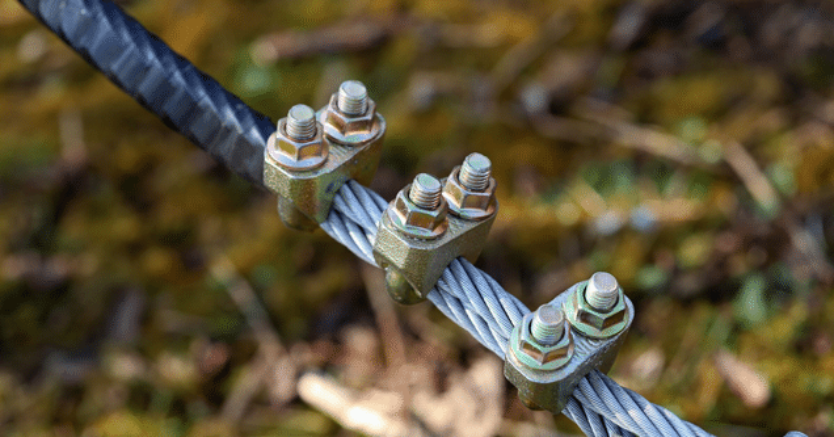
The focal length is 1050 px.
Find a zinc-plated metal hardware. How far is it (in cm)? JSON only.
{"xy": [317, 162], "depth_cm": 34.9}
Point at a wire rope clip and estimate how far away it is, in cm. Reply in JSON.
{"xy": [434, 227], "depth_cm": 33.5}
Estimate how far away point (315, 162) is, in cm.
34.9
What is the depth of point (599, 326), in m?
0.330
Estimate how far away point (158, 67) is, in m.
0.370
